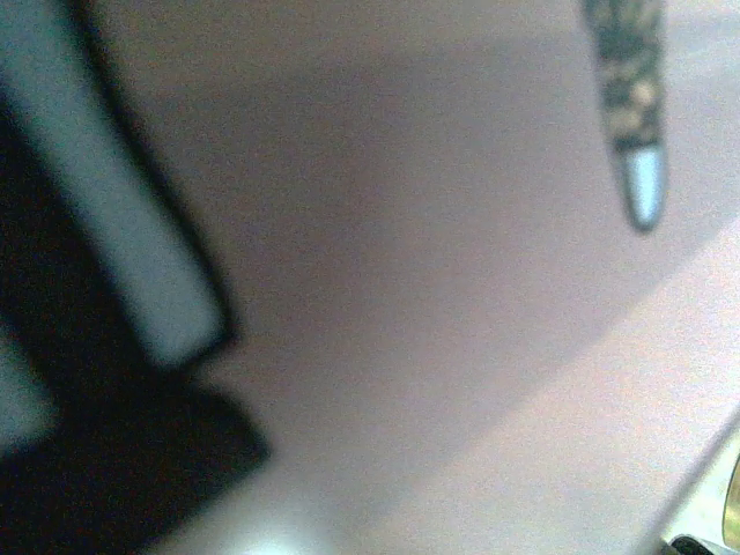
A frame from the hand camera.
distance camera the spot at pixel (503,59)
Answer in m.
I'd estimate 0.133 m.
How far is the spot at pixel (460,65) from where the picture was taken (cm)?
Its depth is about 12.4 cm.
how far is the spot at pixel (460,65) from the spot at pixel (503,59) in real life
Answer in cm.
Estimated: 1.8 cm.
